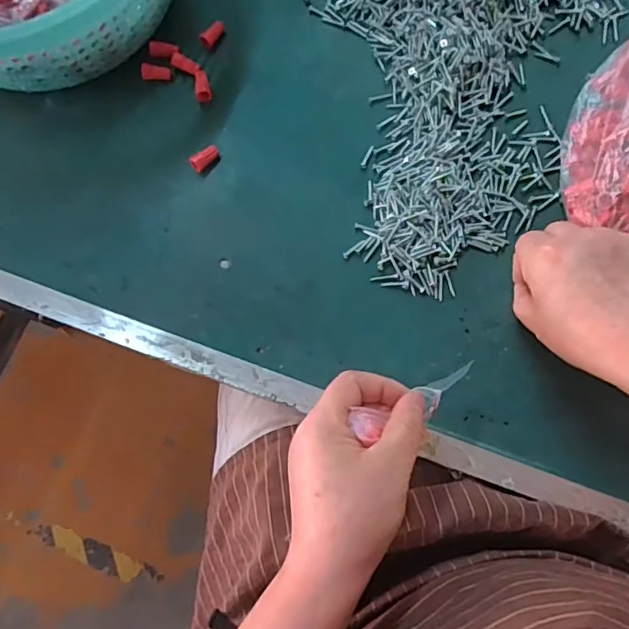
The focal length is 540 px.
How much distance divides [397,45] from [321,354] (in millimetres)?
255

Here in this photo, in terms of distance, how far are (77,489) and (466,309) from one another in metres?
0.999

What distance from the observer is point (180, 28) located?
1.440 feet

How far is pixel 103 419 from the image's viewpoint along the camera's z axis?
113.4 centimetres

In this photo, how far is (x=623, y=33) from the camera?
0.440 metres

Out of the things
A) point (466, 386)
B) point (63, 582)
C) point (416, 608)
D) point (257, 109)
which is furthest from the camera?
point (63, 582)

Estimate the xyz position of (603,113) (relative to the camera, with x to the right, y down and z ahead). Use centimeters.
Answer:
(21.3, -14.8, 39.7)

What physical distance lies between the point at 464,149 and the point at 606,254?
0.145m

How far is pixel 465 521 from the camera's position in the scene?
0.347m

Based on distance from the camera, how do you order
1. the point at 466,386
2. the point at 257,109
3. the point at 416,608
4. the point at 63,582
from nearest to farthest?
the point at 416,608, the point at 466,386, the point at 257,109, the point at 63,582

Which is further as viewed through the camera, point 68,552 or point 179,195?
point 68,552

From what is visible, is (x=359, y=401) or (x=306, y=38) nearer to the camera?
(x=359, y=401)

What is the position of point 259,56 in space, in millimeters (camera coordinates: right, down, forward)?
(-45, -211, 439)

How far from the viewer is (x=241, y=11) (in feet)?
1.457

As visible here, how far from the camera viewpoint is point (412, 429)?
31.1cm

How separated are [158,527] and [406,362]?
35.01 inches

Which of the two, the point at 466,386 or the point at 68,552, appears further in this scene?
the point at 68,552

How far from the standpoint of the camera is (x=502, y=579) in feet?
1.007

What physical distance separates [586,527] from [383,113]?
0.333m

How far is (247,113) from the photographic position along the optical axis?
1.411 ft

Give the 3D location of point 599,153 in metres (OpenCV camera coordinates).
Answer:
(0.206, -0.117, 0.390)

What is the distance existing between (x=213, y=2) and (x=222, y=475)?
1.273ft

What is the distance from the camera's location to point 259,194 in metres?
0.418
